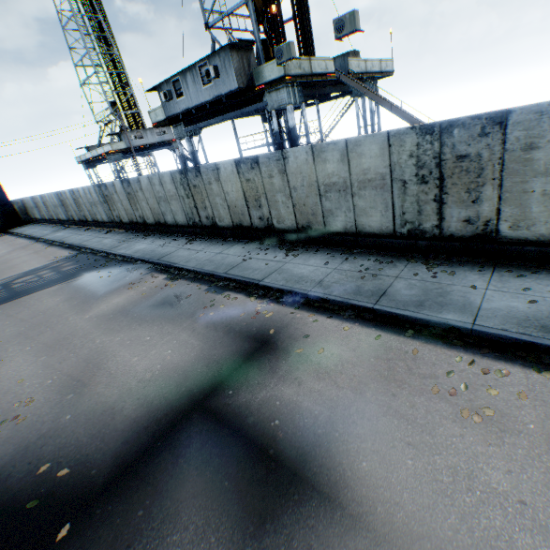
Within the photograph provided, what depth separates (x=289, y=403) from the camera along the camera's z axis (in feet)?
17.1

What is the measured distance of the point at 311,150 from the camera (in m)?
9.28

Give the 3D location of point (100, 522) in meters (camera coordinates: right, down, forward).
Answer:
(-2.34, 3.32, 4.18)

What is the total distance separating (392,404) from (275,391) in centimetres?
198

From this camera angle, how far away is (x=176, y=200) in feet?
51.5

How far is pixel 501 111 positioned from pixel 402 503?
730 cm

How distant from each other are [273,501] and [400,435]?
194 centimetres

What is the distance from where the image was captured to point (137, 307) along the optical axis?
10.0 m

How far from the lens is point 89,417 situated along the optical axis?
19.7 ft

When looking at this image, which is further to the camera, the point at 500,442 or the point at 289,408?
the point at 289,408

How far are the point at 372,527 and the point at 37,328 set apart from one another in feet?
37.6

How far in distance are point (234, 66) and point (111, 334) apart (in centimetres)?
1297

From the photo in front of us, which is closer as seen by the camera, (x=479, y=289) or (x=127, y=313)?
(x=479, y=289)

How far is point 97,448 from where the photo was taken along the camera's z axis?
5292mm

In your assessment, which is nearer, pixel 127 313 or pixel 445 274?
pixel 445 274

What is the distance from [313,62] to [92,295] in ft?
50.0

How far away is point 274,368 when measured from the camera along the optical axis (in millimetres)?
6043

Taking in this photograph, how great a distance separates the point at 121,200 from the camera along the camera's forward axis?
66.0ft

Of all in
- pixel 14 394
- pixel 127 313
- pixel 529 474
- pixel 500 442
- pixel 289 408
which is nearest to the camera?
pixel 529 474

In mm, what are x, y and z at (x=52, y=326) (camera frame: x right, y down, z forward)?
(-7383, 1696, 10178)

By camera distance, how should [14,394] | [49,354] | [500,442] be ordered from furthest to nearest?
1. [49,354]
2. [14,394]
3. [500,442]

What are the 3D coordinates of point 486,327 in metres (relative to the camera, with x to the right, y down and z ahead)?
(3.88, 0.95, 5.45)

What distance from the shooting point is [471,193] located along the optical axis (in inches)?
278
